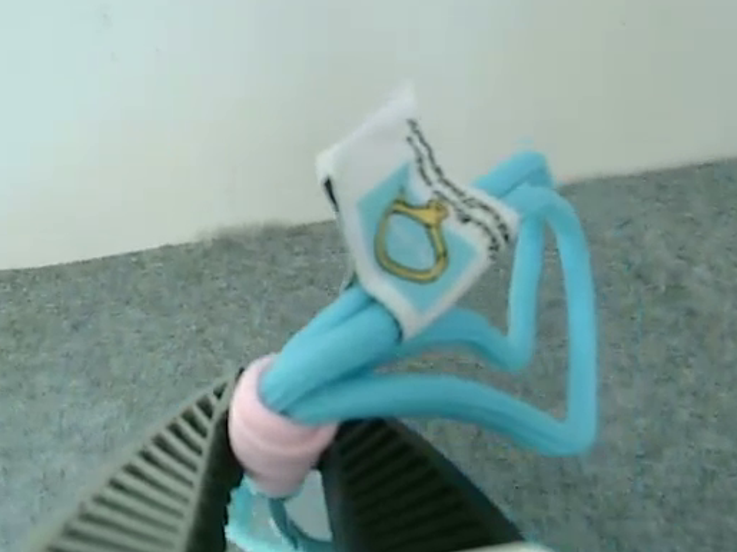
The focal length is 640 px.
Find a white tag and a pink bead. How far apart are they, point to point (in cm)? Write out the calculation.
White tag: pixel (421, 216), depth ≈ 9.6 cm
Pink bead: pixel (268, 438), depth ≈ 10.3 cm
Offset across the image ≈ 4.2 cm
Depth offset = 10.3 − 9.6 = 0.7 cm
Distance = √(offset across the image² + depth offset²) = √(4.2² + 0.7²) = 4.3 cm
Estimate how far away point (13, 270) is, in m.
0.410
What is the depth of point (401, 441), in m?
0.103
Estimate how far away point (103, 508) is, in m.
0.089
